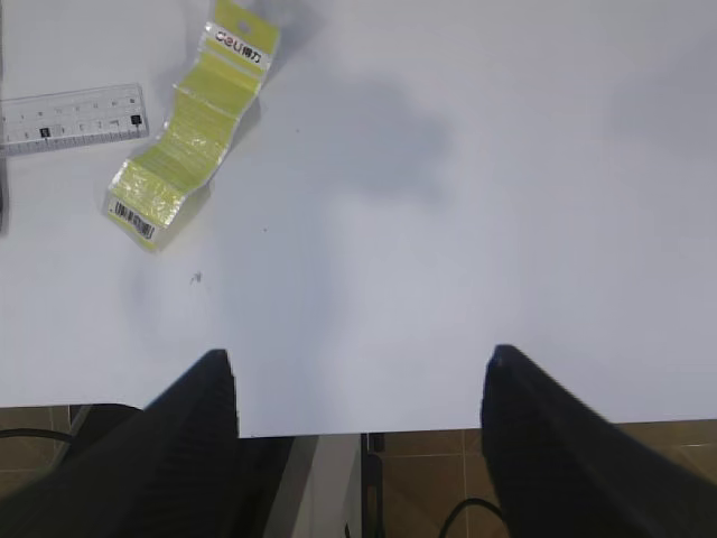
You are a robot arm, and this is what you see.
1. What does the arm have to do, in the gripper's frame, to bring its fingertips to the ruler, in cm? Round it. Number only. Use signs: + is right and up and forward.
(-17, +1, +22)
